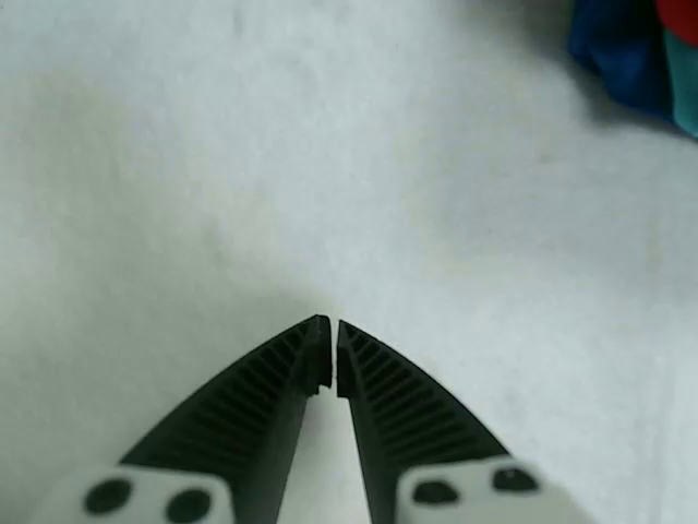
sensor-to-point at [307, 298] distance	13.6 centimetres
the point at [597, 403] depth estimate	13.3 centimetres
the point at [168, 242] distance from the point at [23, 431]	6.3 centimetres
straight-line distance the point at [597, 403] to the point at [307, 298]	8.3 centimetres
point-to-point distance the point at [557, 18]–the point at [416, 168]	6.2 centimetres
the point at [557, 18] depth value	14.5 centimetres
measured depth of the point at [300, 216]	13.8 centimetres
sensor-to-point at [416, 168] distance	14.0 centimetres
